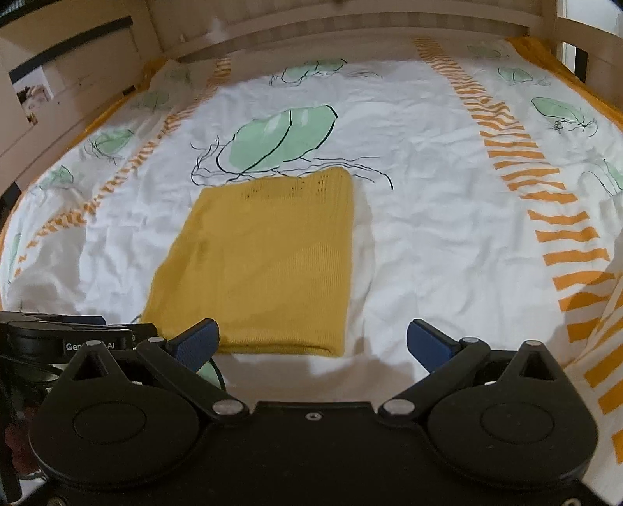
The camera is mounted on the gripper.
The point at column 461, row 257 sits 9.3 inches from the camera.
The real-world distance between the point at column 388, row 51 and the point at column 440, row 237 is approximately 33.9 inches.
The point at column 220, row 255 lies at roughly 10.5 inches from the camera.
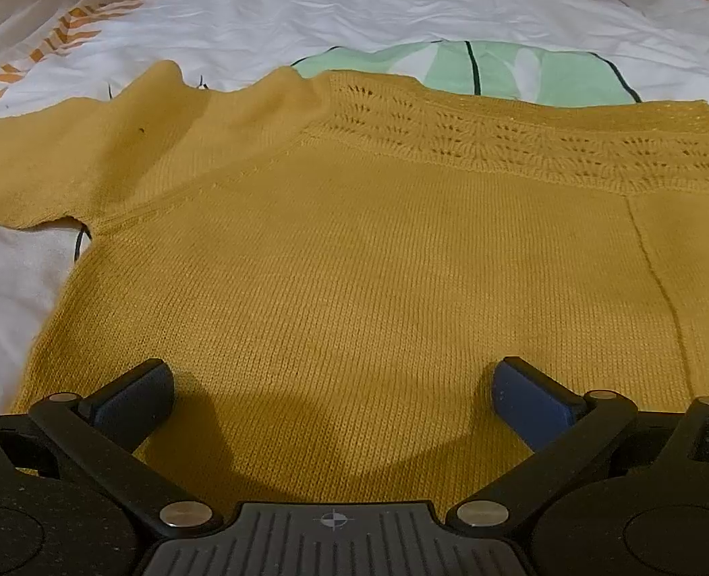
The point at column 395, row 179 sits 7.3 inches from the camera.
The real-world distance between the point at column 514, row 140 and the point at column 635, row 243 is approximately 3.0 inches.
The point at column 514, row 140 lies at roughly 8.0 inches from the camera.
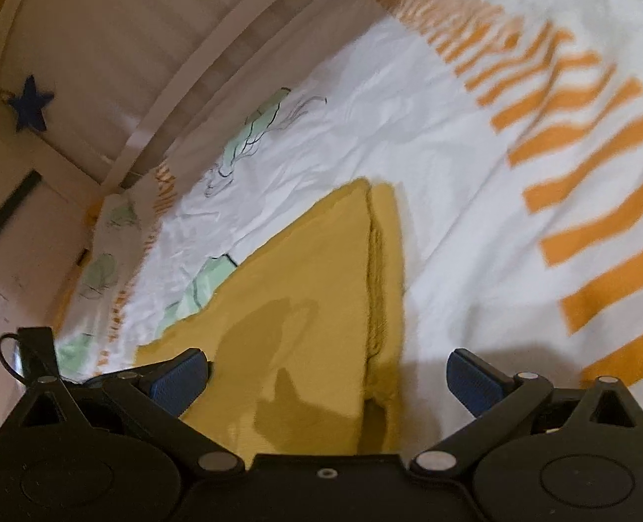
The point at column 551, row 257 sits 5.0 inches from the camera.
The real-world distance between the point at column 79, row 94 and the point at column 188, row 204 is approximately 28.7 inches.
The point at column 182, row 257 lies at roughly 22.3 inches from the camera.
